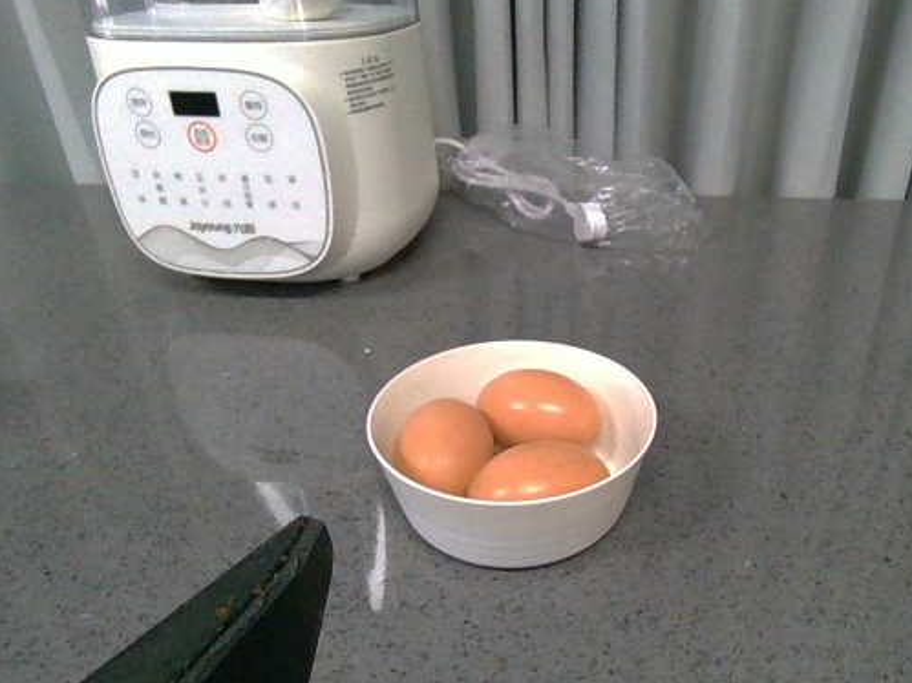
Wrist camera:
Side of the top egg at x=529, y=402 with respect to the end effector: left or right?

Left.

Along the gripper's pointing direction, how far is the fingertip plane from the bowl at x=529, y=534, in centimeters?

12.8cm.

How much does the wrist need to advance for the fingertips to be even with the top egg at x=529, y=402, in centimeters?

19.8cm.

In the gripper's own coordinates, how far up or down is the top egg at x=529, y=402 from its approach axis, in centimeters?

10.3cm down.

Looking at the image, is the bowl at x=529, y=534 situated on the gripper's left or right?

Left.

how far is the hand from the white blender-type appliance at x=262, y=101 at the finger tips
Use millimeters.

417mm.

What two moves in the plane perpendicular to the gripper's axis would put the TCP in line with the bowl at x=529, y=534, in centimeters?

1.7cm left, 11.7cm down.

